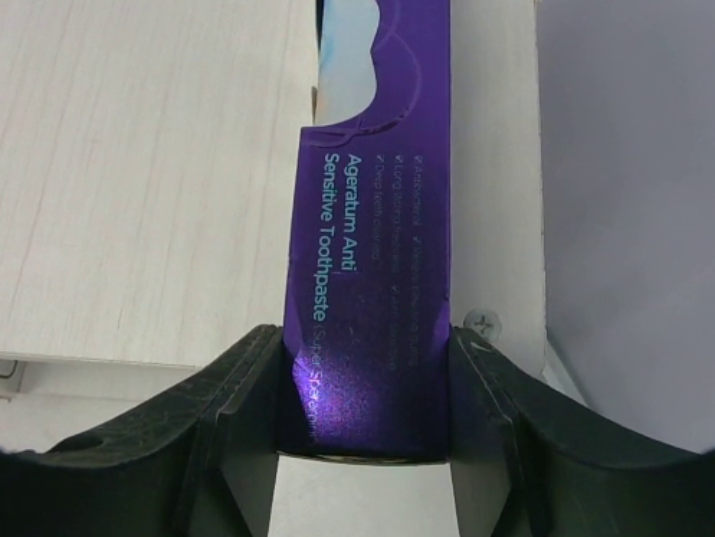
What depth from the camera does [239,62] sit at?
21.2 centimetres

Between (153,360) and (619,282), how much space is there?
0.355 m

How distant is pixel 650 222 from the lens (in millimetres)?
356

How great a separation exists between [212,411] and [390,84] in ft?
0.332

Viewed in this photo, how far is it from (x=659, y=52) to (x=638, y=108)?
0.038 meters

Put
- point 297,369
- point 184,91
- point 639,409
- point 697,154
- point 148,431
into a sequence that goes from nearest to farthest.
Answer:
point 148,431 → point 297,369 → point 184,91 → point 697,154 → point 639,409

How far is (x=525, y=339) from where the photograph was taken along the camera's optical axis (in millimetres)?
179

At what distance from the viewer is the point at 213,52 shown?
21.4 centimetres

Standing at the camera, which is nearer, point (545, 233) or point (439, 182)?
point (439, 182)

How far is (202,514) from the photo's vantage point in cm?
7.7

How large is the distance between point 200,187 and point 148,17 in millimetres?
78

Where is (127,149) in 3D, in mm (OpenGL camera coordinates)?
(-83, 43, -203)

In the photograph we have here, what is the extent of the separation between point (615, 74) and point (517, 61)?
0.151 meters

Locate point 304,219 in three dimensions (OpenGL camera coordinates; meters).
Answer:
(-0.013, 0.012, -0.141)

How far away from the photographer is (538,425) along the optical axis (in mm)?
79

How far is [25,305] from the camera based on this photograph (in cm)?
18.7

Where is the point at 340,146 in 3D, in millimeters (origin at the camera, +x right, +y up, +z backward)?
(-4, 32, -147)

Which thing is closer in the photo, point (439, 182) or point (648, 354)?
point (439, 182)

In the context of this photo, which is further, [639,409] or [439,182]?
[639,409]

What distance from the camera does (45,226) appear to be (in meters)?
0.195

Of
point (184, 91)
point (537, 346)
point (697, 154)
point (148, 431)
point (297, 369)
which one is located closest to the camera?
point (148, 431)

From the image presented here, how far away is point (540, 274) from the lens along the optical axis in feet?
0.605

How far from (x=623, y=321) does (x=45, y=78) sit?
41.2 cm
